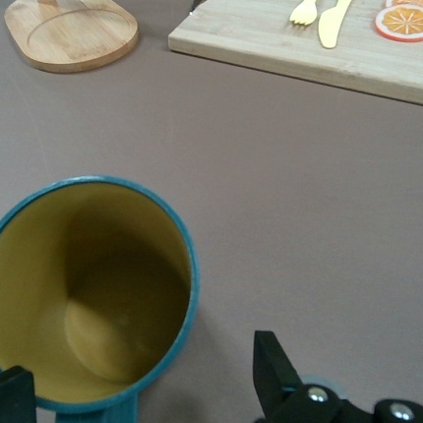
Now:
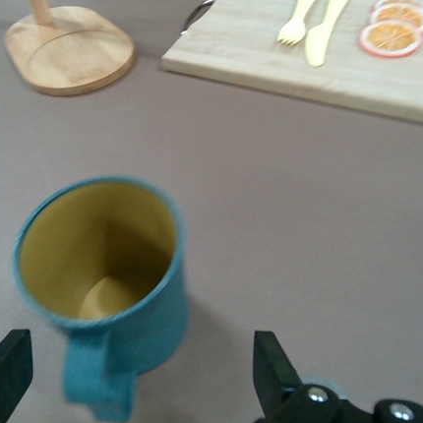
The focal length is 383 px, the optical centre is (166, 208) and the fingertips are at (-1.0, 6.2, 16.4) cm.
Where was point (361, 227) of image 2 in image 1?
[374, 214]
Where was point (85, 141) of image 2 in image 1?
[84, 118]
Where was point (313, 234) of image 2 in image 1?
[322, 222]
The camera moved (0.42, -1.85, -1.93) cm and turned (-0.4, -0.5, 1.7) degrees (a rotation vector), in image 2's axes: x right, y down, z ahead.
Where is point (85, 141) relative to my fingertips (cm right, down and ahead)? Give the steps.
Match in image 1: (84, 118)
Lens distortion: small
Without the rotation = (84, 118) rotated by (0.4, 0.5, -1.7) degrees = (85, 118)
Disparity in y = 118 - 141 = -23 px
Pixels from centre = 118 - 208 = -90 px
Depth = (focal length · move down - pixels from centre · move ahead) / disparity = (383 · (-1.85) - (-90) · (-1.93)) / (-23) = (-708.55 - 173.7) / (-23) = -882.25 / (-23) = 38.4 cm
Right of the camera = (x - centre x) · depth / focal length = (85 - 166) · 38.4 / 383 = -8.1 cm
Down from the camera = (y - centre y) · depth / focal length = (141 - 208) · 38.4 / 383 = -6.7 cm
From the fingertips = (right, down, depth) - fingertips = (-8.1, -6.7, 38.4) - (-1.0, 6.2, 16.4) = (-7.1, -12.9, 22.0) cm
Between the fingers? no
